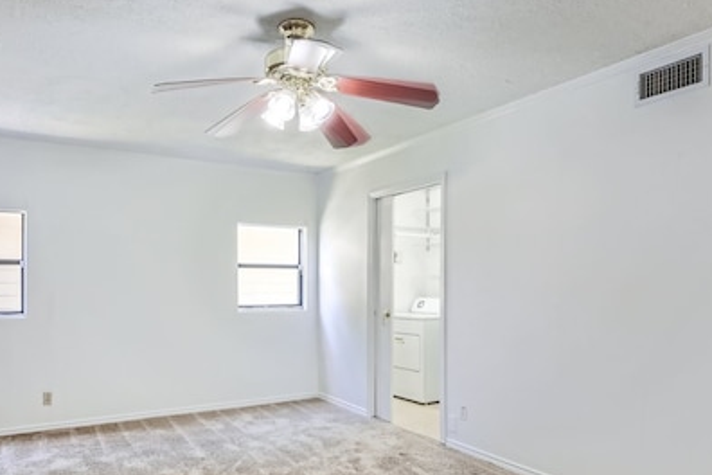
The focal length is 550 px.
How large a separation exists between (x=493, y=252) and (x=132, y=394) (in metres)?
3.30

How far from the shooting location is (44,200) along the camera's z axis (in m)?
4.42

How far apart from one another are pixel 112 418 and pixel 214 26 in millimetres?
3619

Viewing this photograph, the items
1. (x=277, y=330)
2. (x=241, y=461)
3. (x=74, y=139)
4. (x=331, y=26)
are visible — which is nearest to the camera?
(x=331, y=26)

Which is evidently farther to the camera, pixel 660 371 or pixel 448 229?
pixel 448 229

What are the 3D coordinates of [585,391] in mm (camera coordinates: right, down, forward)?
(1299, 889, 3257)

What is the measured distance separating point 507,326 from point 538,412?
0.58m

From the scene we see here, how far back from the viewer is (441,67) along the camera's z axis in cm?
309

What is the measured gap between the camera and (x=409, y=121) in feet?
13.5

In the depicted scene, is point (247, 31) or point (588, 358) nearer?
point (247, 31)

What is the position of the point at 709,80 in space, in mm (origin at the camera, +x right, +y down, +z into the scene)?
(1641, -728, 2822)

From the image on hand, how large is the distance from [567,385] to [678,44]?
190 cm

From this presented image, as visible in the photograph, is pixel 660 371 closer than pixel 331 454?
Yes

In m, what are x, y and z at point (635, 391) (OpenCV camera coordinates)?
(1.45, 0.82, 3.01)

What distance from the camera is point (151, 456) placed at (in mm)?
3726

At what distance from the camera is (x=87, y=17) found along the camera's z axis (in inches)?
92.8

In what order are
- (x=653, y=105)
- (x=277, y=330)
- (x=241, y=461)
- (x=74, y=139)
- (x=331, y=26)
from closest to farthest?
1. (x=331, y=26)
2. (x=653, y=105)
3. (x=241, y=461)
4. (x=74, y=139)
5. (x=277, y=330)

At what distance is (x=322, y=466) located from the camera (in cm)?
362

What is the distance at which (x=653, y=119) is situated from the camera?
3.04 metres

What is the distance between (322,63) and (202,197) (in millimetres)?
3158

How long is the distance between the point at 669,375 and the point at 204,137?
11.5ft

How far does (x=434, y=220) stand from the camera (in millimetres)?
6856

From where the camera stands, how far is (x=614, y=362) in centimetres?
312
